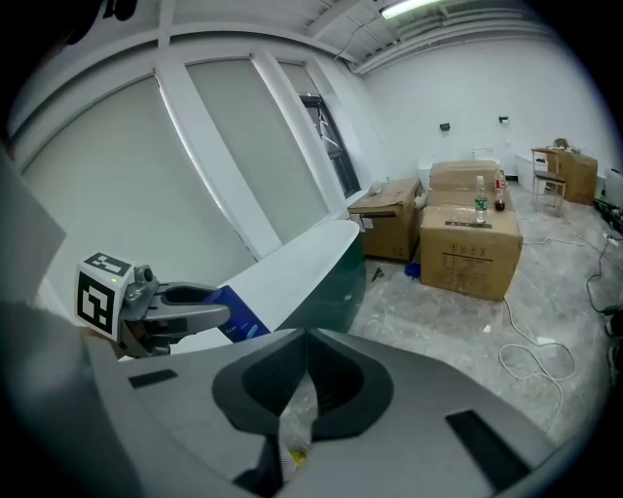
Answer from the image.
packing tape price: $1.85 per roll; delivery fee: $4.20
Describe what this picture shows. A wide-angle view past a gripper shows a white-walled room with cardboard boxes, bottles on top of one, a white and green tub-like object, and cables on a grey floor.
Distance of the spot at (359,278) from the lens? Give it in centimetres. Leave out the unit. 89.3
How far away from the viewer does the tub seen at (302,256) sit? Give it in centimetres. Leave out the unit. 118.3
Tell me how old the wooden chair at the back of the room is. Can't tell from the photo.
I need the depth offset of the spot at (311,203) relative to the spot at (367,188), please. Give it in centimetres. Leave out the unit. -49.3
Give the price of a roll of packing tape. $1.85 per roll
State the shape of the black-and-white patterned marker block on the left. A cube.
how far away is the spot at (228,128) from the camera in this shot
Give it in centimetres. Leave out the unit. 89.8
